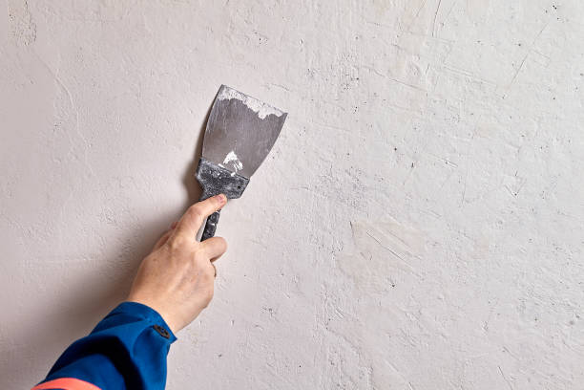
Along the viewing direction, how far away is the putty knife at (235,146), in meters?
0.679 meters

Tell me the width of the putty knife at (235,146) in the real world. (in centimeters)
7.5 centimeters

